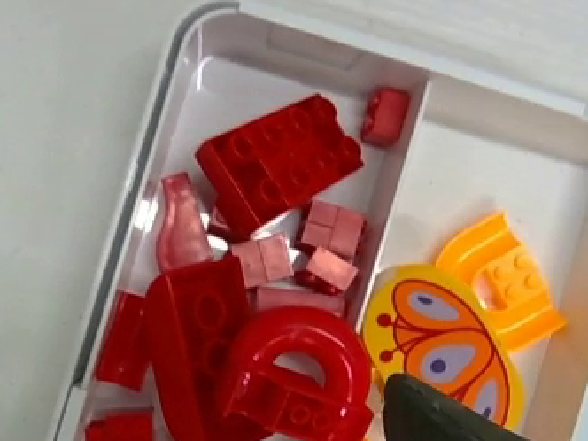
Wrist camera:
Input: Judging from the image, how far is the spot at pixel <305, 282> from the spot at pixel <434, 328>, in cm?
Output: approx 4.7cm
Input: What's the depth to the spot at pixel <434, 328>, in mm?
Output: Around 226mm.
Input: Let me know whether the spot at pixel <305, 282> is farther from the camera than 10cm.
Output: Yes
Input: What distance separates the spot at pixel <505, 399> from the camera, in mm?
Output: It's 227mm away.
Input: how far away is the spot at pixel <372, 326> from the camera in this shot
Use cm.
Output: Roughly 22.8cm.
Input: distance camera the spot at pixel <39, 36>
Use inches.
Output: Looks like 10.2in.
